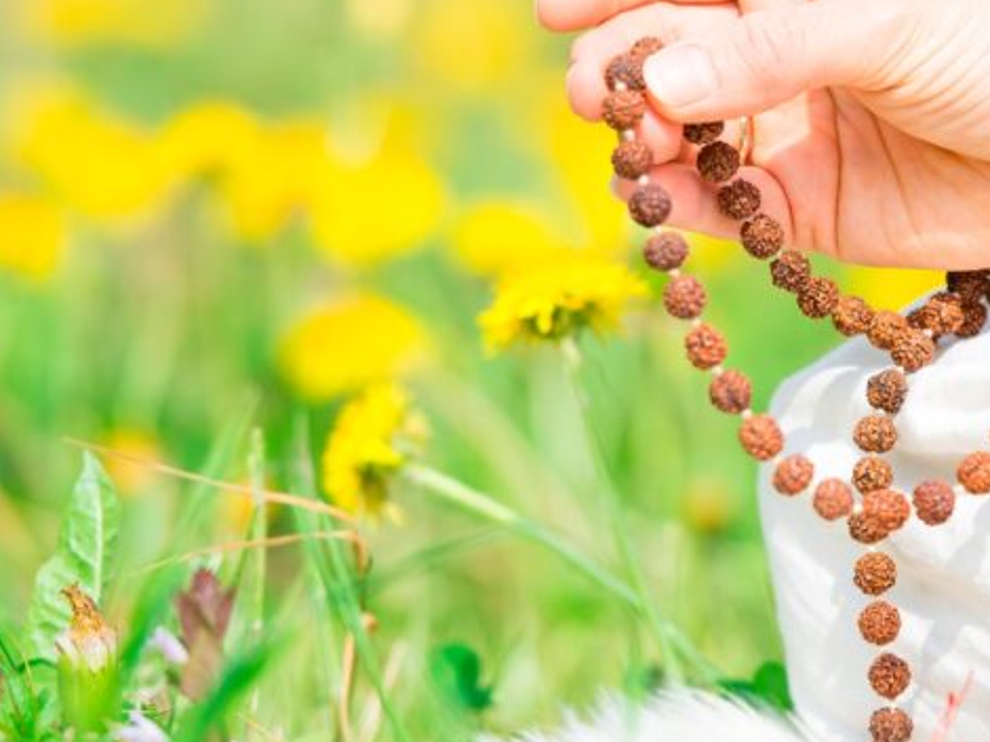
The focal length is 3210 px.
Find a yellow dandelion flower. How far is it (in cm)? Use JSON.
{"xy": [557, 302], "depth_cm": 70.9}
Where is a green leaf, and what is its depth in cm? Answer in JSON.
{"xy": [74, 557], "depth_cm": 64.5}
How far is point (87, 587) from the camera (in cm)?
64.2
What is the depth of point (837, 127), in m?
0.69
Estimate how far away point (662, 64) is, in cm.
63.3
